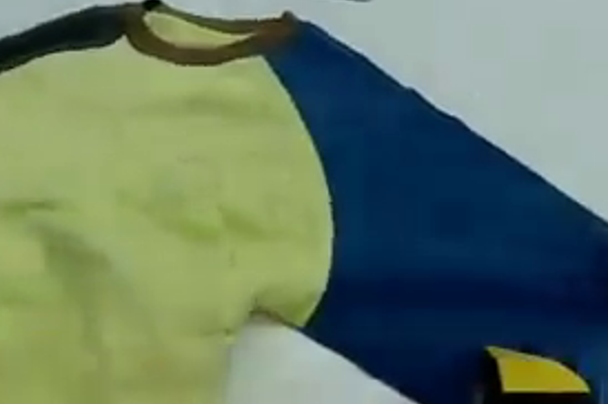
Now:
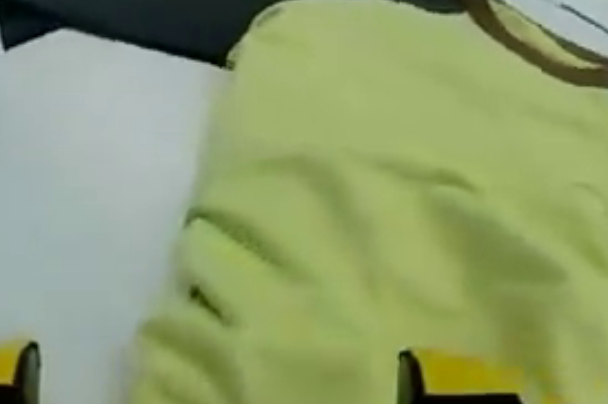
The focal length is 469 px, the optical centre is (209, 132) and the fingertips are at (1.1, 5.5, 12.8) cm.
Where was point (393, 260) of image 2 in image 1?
out of view
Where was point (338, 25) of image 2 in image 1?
[8, 93]
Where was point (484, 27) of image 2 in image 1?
[135, 44]
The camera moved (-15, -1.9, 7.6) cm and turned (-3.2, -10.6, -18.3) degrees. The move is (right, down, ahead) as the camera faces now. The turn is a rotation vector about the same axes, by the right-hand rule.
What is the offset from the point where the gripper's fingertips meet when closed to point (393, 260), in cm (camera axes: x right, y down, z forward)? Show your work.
Same point in image 1: out of view, so can't triangulate
Estimated depth ~ 17.4 cm
Right of the camera ~ 7.5 cm
Down from the camera ~ 5.2 cm
From the fingertips = (right, down, depth) - fingertips = (7.5, 5.2, 17.4) - (1.1, 5.5, 12.8) = (6.4, -0.3, 4.6) cm
Is that point where the fingertips would close? no
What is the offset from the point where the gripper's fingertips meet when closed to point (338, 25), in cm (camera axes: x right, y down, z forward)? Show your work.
Same point in image 1: (8, 93)
Lens distortion: too large to triangulate
Estimated depth ~ 27.6 cm
Right of the camera ~ 8.0 cm
Down from the camera ~ -6.6 cm
From the fingertips = (right, down, depth) - fingertips = (8.0, -6.6, 27.6) - (1.1, 5.5, 12.8) = (6.9, -12.1, 14.8) cm
Is that point where the fingertips would close? no
